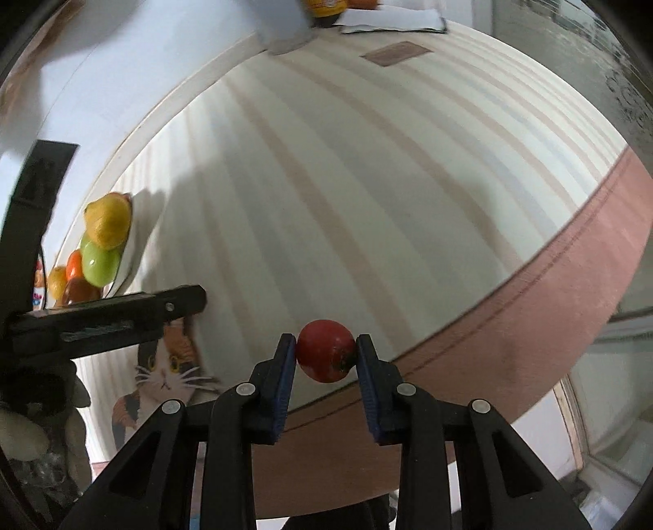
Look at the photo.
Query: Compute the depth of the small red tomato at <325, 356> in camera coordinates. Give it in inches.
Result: about 3.9 in
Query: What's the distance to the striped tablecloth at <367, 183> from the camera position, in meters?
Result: about 0.155 m
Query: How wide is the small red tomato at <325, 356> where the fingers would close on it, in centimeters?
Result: about 2.8 cm
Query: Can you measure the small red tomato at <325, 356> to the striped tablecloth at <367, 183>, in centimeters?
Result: about 11.2 cm
